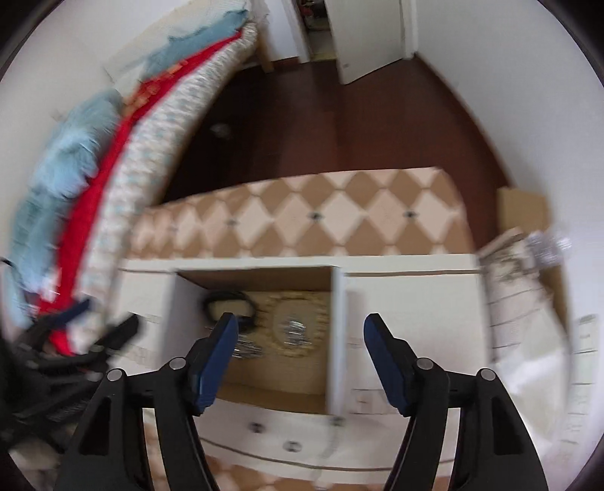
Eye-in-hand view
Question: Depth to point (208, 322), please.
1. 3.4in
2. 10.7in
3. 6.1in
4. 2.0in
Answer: 2

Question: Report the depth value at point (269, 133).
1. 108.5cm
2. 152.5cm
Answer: 1

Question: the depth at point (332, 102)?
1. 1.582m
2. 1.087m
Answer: 2

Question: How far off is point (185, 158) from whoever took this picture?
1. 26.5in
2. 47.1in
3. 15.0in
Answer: 2

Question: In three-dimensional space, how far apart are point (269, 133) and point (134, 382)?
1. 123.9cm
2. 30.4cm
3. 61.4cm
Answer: 1

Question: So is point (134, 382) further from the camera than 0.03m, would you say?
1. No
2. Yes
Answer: 2

